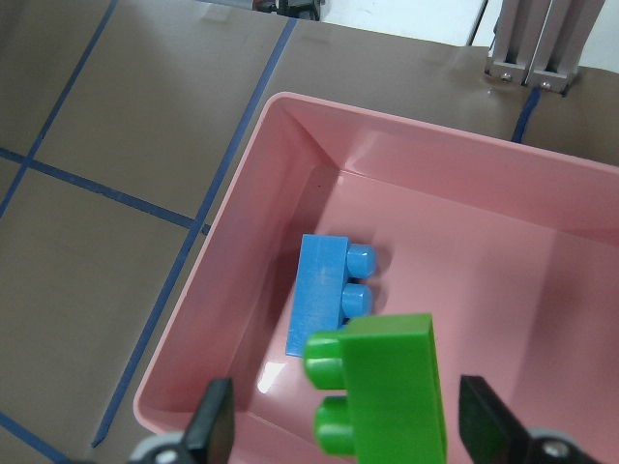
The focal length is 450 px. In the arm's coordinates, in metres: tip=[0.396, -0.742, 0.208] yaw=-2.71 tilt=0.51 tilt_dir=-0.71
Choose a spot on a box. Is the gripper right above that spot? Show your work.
Box: at (493, 234)
Spot straight below the gripper: (352, 395)
Gap right in the image ≈ 0.091 m
Gap up in the image ≈ 0.118 m
Image right, in the arm's axes = (cos(yaw), sin(yaw)) = (cos(-2.71), sin(-2.71)) = (-0.908, -0.418)
Image up, in the arm's axes = (-sin(yaw), cos(yaw)) = (0.418, -0.908)
Move = gap right · image right + gap up · image up = 0.091 · (-0.908, -0.418) + 0.118 · (0.418, -0.908) = (-0.033, -0.145) m
Target = tip + move = (0.396, -0.742) + (-0.033, -0.145) = (0.363, -0.887) m
Distance to move = √((-0.033)² + (-0.145)²) = 0.149 m
Lined up (within 0.02 m)? 0.149 ≥ 0.02, so no
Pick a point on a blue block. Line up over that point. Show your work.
Blue block: at (327, 299)
Spot straight below the gripper: (352, 395)
Gap right in the image ≈ -0.039 m
Gap up in the image ≈ 0.070 m
Image right, in the arm's axes = (cos(yaw), sin(yaw)) = (cos(-2.71), sin(-2.71)) = (-0.908, -0.418)
Image up, in the arm's axes = (-sin(yaw), cos(yaw)) = (0.418, -0.908)
Move = gap right · image right + gap up · image up = -0.039 · (-0.908, -0.418) + 0.070 · (0.418, -0.908) = (0.065, -0.047) m
Target = tip + move = (0.396, -0.742) + (0.065, -0.047) = (0.461, -0.789) m
Distance to move = √(0.065² + (-0.047)²) = 0.080 m
Lined up to begin with (within 0.02 m)? 0.080 ≥ 0.02, so no
